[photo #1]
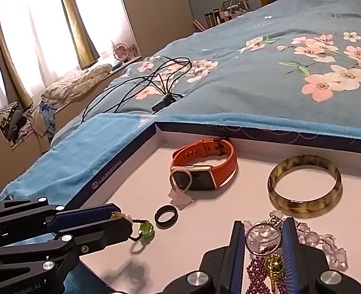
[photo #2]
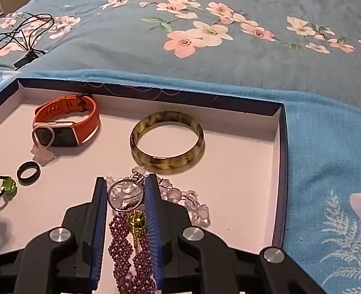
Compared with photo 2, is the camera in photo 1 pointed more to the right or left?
left
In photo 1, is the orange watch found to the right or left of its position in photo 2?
right
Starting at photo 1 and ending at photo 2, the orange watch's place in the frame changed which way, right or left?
left
